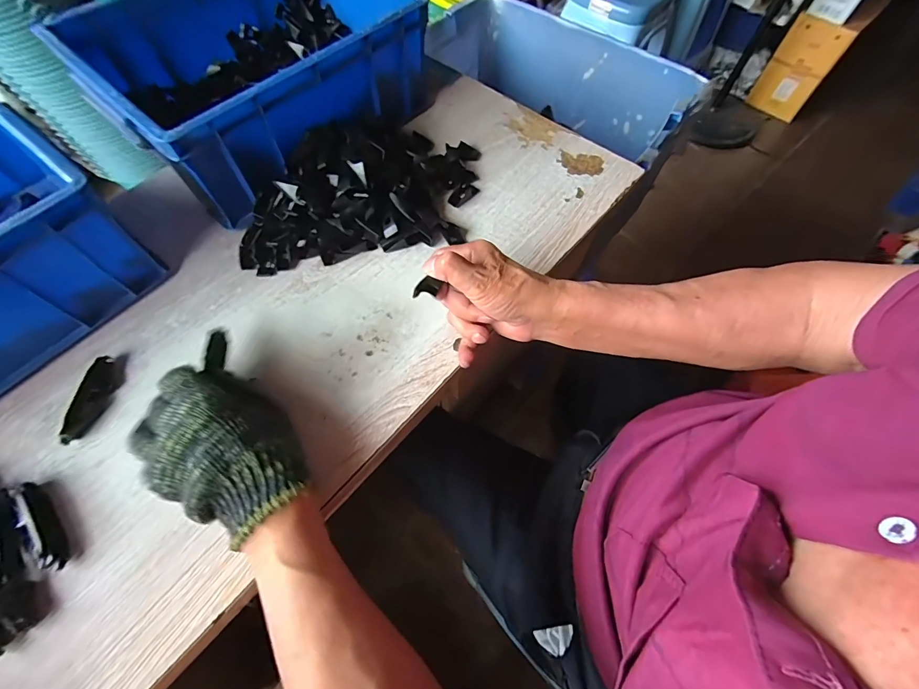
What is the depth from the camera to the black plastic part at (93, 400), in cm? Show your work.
Edges: (114, 357), (68, 444)
Actual span parallel to the image plane ~ 9.0 cm
Span in pixels = sqrt((114 - 68)**2 + (444 - 357)**2) = 98 px
Focal length ~ 400 px
Depth = focal length * actual span / span in pixels = 400 * 9.0 / 98 = 36.7 cm
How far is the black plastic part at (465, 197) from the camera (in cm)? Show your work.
Edges: (449, 204), (474, 185)
Actual span parallel to the image plane ~ 3.8 cm
Span in pixels = sqrt((474 - 449)**2 + (204 - 185)**2) = 31 px
Depth = focal length * actual span / span in pixels = 400 * 3.8 / 31 = 49.0 cm
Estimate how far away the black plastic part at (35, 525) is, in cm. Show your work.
Edges: (25, 482), (53, 569)
Actual span parallel to the image plane ~ 7.4 cm
Span in pixels = sqrt((53 - 25)**2 + (569 - 482)**2) = 91 px
Depth = focal length * actual span / span in pixels = 400 * 7.4 / 91 = 32.5 cm
